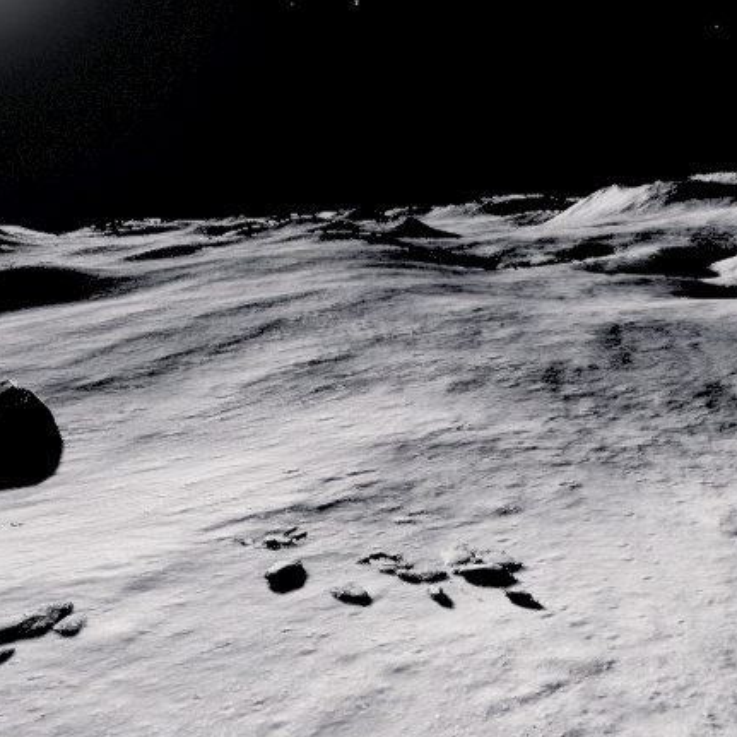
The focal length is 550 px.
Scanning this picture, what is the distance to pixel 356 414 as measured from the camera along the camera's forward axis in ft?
126

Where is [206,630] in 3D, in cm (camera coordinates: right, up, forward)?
(-377, -615, 1310)

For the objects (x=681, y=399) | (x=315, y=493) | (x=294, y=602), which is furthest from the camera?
(x=681, y=399)

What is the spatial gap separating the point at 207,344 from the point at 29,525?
47.9m

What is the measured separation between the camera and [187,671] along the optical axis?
37.5 ft

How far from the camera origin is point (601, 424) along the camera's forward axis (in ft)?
111

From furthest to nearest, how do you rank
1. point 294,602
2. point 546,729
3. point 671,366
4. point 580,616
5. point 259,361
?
point 259,361, point 671,366, point 294,602, point 580,616, point 546,729

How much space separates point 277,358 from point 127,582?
44828 millimetres

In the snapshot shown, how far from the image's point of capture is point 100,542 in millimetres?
19837

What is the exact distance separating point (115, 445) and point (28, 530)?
18928mm

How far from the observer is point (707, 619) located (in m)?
12.5

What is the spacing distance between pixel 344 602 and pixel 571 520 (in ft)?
32.8

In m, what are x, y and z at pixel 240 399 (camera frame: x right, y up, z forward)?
(-11.04, -2.73, 48.48)

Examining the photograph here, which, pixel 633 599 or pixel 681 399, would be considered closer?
pixel 633 599

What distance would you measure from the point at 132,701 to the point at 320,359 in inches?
1861

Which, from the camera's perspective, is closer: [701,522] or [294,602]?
[294,602]

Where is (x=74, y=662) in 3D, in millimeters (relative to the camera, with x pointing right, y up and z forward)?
(-6192, -6243, 12012)

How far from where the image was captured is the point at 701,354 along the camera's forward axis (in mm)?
47355

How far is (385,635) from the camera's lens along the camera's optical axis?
1241 centimetres

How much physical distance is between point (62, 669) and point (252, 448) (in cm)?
2147

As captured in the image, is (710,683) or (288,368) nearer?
(710,683)

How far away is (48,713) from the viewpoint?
10.3 m

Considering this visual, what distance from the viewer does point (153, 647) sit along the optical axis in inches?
491
